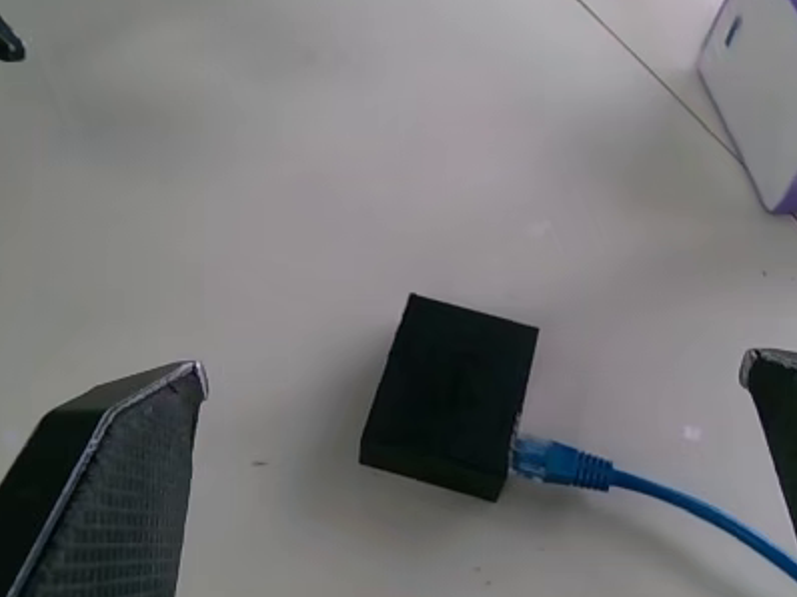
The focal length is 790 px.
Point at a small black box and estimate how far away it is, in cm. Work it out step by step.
Pixel: (453, 381)
Edges: (383, 378), (518, 415)
Apparent span = sqrt((518 - 383)**2 + (415 - 378)**2) = 140 px
Actual span ~ 4.1 cm
Distance = focal length * actual span / apparent span = 790 * 4.1 / 140 = 23.1 cm
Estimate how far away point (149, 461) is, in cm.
8.0
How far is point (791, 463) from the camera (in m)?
0.09
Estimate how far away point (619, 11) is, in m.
0.39
